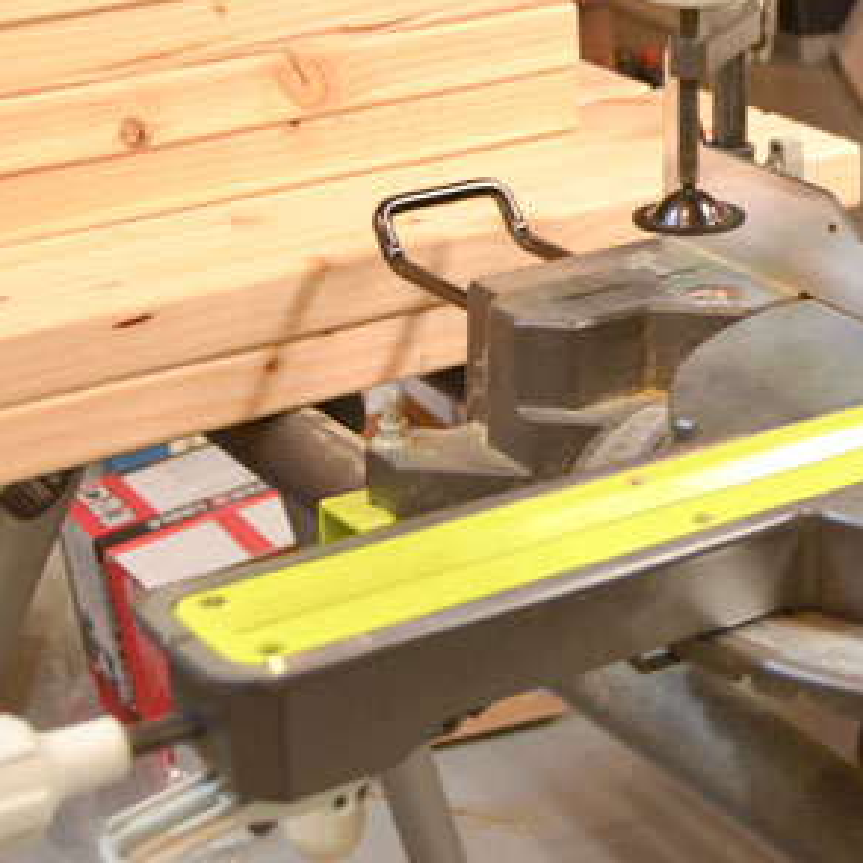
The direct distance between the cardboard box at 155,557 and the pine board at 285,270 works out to 3.0 ft.
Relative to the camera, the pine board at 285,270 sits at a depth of 5.7 ft.
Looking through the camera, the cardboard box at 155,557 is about 8.5 ft away.
